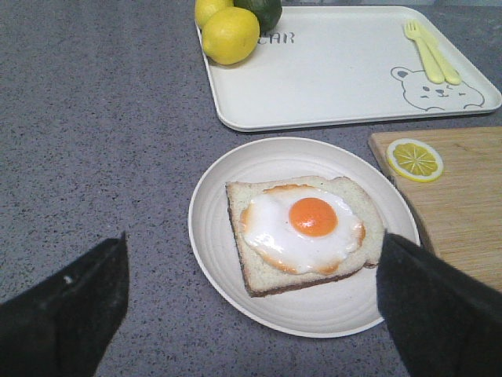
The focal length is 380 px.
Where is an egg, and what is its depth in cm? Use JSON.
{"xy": [302, 228], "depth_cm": 32.4}
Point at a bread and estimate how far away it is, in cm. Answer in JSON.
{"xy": [263, 280], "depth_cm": 29.9}
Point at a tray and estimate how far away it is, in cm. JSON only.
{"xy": [333, 64], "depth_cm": 53.6}
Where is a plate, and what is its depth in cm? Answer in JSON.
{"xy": [340, 308], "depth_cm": 30.6}
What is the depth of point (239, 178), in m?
0.38
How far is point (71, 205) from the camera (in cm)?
34.6
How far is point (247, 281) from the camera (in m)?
0.30
